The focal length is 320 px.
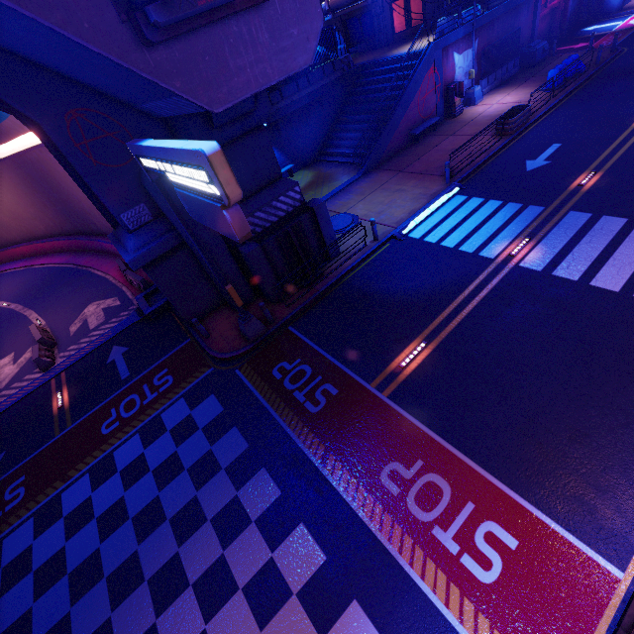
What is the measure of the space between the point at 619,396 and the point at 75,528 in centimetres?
1486

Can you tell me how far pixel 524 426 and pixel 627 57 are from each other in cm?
2883

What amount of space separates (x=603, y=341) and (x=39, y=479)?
18.1 meters

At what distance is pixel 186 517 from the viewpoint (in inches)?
334

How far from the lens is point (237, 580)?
7145 mm

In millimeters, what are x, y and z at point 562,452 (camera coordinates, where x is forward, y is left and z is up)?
(6973, -5393, -2974)

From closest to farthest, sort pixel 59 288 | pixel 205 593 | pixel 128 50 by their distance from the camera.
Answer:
1. pixel 128 50
2. pixel 205 593
3. pixel 59 288

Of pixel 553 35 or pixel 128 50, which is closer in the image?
pixel 128 50

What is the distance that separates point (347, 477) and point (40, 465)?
11400 millimetres

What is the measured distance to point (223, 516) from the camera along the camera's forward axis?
8219 mm

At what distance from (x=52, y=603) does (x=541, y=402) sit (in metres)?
13.2

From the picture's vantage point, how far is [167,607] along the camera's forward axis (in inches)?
283

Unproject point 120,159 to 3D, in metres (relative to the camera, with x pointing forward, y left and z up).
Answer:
(10.78, 6.69, 5.34)

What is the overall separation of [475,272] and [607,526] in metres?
7.91

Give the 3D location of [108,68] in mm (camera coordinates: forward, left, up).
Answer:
(7027, 4623, 5501)

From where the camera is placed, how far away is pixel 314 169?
23.5 meters

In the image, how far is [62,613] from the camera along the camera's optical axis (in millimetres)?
7758

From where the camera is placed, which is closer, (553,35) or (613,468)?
(613,468)

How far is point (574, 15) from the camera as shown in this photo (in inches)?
1158

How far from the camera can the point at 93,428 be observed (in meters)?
11.9

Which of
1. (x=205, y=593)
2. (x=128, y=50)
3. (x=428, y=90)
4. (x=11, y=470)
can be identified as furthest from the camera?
(x=428, y=90)

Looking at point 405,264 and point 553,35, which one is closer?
point 405,264

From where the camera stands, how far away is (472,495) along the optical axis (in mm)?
6918
